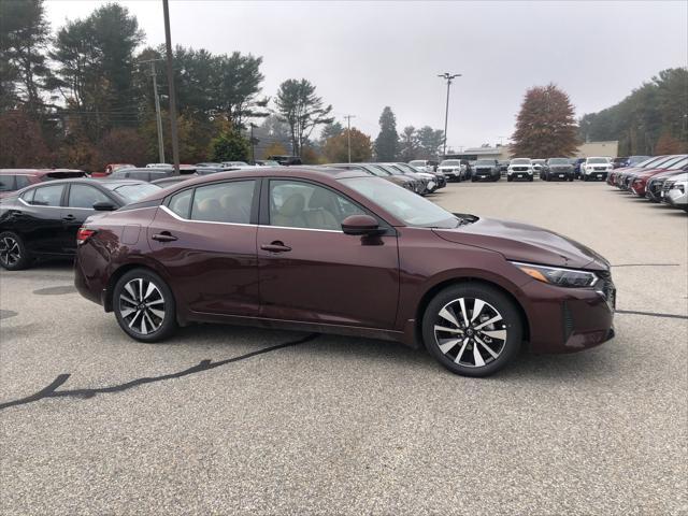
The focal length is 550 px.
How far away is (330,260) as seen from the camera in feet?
13.9

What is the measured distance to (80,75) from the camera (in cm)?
5281

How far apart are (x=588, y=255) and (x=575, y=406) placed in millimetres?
1221

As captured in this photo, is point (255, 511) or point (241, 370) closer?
point (255, 511)

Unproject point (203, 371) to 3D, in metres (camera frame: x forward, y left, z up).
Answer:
(4.31, 1.10, -0.89)

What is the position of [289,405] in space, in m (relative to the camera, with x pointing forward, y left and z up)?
(3.65, 0.36, -0.98)

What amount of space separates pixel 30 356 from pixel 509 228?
13.9 ft

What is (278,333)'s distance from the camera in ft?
17.1

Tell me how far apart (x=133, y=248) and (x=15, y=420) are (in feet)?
5.90

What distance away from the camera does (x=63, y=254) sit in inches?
341

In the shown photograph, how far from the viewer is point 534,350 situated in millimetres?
3896

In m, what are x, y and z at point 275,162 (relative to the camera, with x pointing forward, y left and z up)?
(42.06, 5.23, 7.30)

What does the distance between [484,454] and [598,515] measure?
0.66 meters

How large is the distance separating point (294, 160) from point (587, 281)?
46.3m

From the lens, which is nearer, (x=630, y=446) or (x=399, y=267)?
(x=630, y=446)

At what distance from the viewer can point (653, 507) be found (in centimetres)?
253

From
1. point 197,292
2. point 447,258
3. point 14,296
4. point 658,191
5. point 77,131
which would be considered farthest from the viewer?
point 77,131

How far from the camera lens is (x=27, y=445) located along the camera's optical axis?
10.5 feet

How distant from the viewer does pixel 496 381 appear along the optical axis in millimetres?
3963

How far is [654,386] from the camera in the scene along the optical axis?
3.85m

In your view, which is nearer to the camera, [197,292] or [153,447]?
[153,447]

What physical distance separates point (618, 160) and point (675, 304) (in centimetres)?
4713

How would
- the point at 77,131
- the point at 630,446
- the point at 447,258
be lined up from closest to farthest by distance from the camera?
the point at 630,446 → the point at 447,258 → the point at 77,131
